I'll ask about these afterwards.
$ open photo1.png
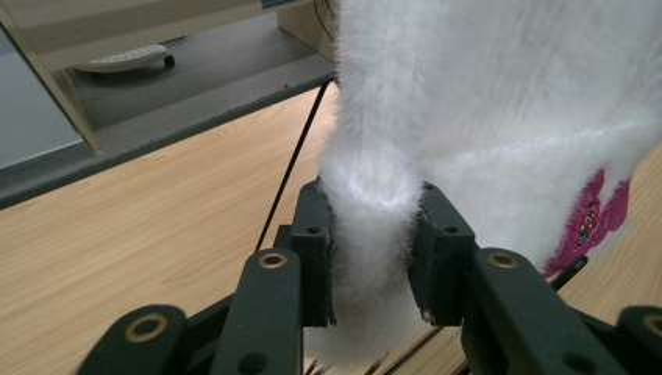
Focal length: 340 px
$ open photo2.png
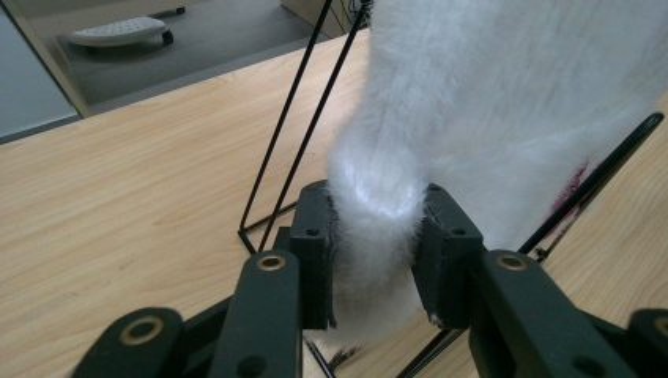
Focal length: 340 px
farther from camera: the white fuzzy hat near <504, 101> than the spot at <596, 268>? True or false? false
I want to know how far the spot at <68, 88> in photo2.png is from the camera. 1134 mm
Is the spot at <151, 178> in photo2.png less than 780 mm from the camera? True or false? true
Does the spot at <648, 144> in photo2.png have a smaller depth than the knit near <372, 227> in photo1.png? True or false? false
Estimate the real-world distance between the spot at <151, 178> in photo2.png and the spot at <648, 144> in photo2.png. 509 mm
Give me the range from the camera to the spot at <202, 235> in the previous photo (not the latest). 338 mm
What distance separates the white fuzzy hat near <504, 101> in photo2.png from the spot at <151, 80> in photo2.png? 1634 mm
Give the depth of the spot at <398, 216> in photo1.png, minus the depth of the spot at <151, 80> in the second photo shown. -1352 mm
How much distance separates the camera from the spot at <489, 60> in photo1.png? 92 mm
